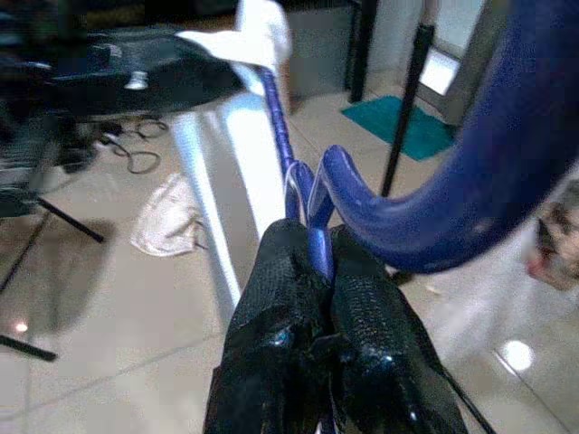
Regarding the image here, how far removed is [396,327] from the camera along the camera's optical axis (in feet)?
0.194

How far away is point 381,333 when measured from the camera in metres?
0.058

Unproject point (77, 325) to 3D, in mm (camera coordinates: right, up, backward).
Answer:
(-551, -297, -944)

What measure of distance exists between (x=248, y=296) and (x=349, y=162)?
30 mm

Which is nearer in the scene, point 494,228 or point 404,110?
point 494,228

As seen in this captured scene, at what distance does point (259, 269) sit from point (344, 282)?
16 mm

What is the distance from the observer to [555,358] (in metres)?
0.876

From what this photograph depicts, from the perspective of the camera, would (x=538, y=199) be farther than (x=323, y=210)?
No

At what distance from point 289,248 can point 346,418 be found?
31mm

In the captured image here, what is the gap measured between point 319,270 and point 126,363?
960 millimetres

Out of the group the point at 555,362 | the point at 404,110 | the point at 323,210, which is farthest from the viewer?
the point at 555,362

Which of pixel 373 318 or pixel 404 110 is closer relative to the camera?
pixel 373 318

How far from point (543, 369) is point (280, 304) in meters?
1.073

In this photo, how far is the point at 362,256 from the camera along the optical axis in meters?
0.071

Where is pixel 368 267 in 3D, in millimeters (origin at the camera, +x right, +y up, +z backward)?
(15, -10, -68)

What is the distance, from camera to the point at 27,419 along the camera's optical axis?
0.822m

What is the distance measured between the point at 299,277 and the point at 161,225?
3.646 ft

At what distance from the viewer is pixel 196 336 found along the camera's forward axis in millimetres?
900

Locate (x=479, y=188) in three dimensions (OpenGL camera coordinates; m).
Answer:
(0.025, 0.003, -0.048)

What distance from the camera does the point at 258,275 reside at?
68mm

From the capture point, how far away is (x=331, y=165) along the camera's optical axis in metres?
0.066

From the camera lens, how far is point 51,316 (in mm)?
969

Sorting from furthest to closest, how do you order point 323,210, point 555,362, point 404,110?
1. point 555,362
2. point 404,110
3. point 323,210
